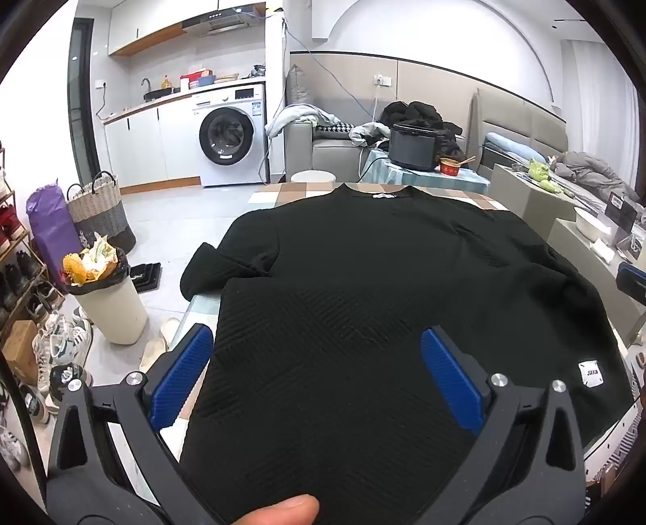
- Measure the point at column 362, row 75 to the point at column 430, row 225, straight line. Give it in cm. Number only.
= 282.8
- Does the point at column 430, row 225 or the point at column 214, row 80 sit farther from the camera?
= point at column 214, row 80
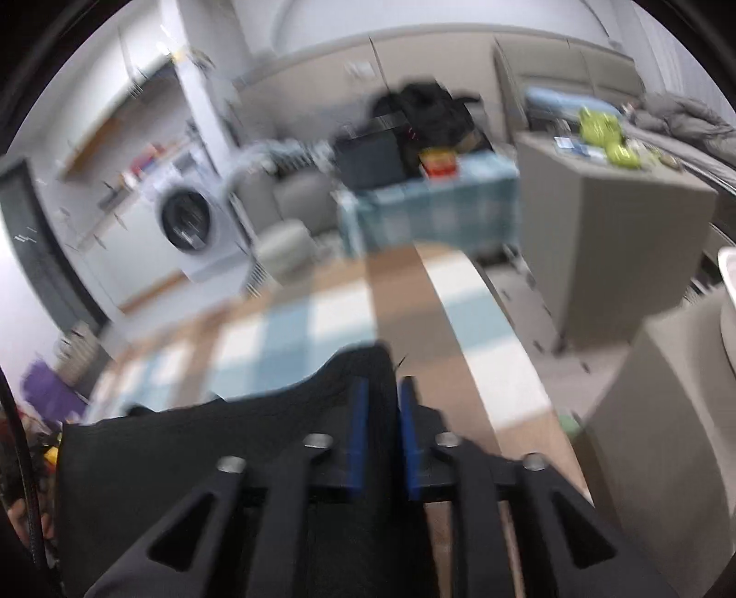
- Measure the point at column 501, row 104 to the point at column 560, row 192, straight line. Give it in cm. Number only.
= 284.9
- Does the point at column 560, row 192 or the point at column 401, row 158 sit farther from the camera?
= point at column 401, row 158
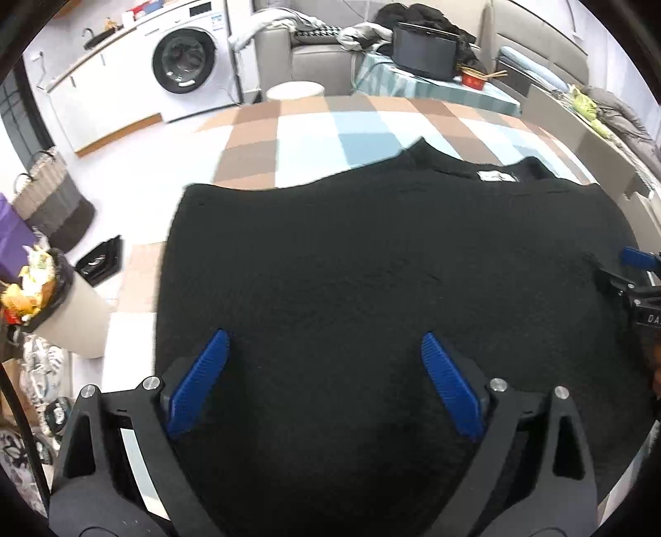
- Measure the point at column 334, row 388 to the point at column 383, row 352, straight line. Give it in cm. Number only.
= 3.3
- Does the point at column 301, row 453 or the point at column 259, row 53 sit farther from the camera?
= point at column 259, row 53
